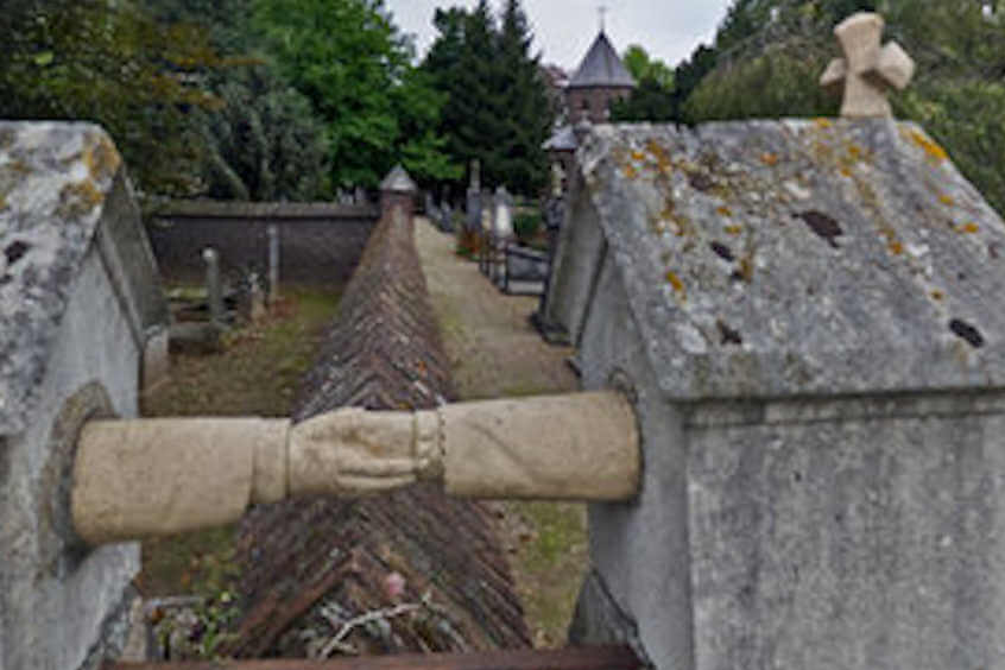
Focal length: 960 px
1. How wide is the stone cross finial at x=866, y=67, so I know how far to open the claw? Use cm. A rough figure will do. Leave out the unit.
20
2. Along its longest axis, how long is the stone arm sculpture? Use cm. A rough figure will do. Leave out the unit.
103
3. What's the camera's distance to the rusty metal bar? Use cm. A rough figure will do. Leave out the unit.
181
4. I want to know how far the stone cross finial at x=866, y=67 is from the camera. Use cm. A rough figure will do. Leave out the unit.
187
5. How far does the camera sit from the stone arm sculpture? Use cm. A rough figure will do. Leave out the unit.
174
